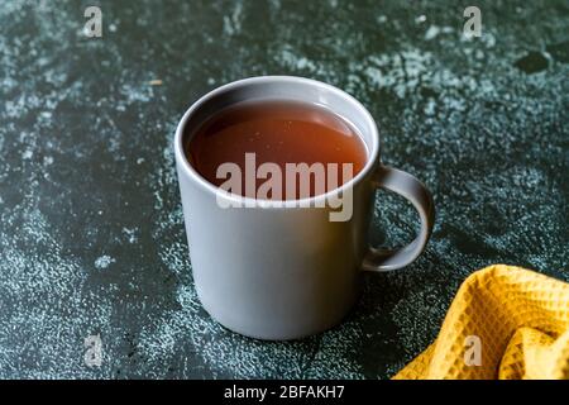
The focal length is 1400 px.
Prompt: Measure the straight-line distance from the gray mug near x=288, y=236 to point x=459, y=218. In millimeters, please.
Response: 133

Prompt: Guess how far the mug rim near x=273, y=203 is from the lens. In millimeters, please.
Response: 565

Prompt: What is the distance between the mug handle near x=424, y=213 and the mug rim near x=273, y=203, measured point to point, in millimeters?
Response: 70

Prompt: what depth is the mug handle near x=424, y=213 at
In millimeters, please.
Response: 595

Prompt: Estimate depth: the red-brown liquid near x=276, y=139. In millimeters, please.
Response: 612

